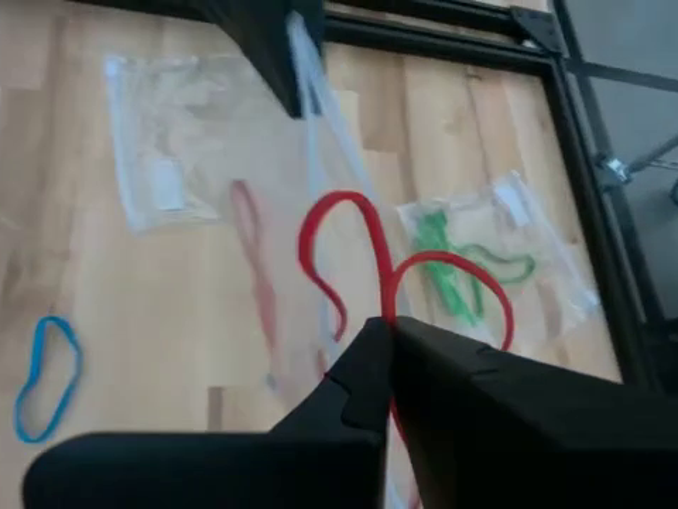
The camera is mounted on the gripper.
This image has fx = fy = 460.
Measured from the camera, is point <623, 290> farther than point <116, 273>? (yes/no) -> Yes.
Could you check if point <622, 379> is closer to the camera than 20 cm? (yes/no) -> No.
In this picture, how far from the camera is point <504, 344> in cm? -> 38.2 cm.
Say the depth of point <441, 113>. Give it in cm. -> 46.5 cm.
Compute the depth of point <287, 98> in camera coordinates. Give it in cm. -> 12.0 cm.
Point <96, 246> — depth in cm? -> 32.8 cm.
I want to know how far point <622, 379> is from point <96, 246>. Give it in cm. -> 45.4 cm.
